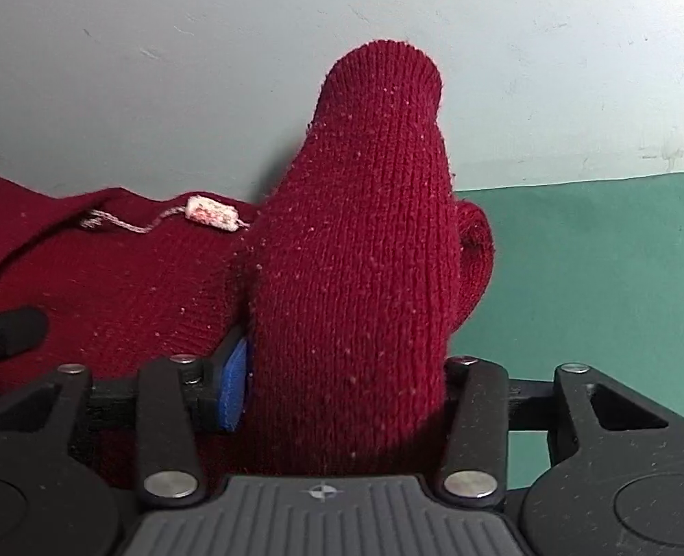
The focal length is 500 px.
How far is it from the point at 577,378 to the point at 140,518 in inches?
3.10

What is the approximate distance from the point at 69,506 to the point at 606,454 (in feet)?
0.232

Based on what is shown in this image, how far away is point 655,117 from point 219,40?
0.735ft

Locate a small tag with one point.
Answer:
[212, 212]

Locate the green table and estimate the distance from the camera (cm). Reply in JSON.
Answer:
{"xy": [671, 287], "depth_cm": 18.3}

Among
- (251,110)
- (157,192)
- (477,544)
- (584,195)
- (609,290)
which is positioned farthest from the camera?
(157,192)

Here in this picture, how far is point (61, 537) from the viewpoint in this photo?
0.148 ft

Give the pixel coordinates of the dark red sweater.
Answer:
(123, 287)

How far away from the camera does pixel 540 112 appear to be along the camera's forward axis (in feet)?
0.747

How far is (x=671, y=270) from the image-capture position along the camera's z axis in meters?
0.187

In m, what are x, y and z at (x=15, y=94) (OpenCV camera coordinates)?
(-0.209, -0.111, 0.261)

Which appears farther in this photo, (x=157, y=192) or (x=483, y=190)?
(x=157, y=192)

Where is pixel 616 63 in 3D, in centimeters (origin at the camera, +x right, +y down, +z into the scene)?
(13.0, -9.5, 19.7)

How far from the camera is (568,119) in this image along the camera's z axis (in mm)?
228

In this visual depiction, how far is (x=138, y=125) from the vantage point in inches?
10.73

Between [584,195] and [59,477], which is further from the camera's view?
[584,195]

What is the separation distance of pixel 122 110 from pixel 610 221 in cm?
26.6

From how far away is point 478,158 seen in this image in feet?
0.838

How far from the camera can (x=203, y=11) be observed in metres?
0.207

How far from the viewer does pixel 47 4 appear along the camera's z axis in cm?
20.6
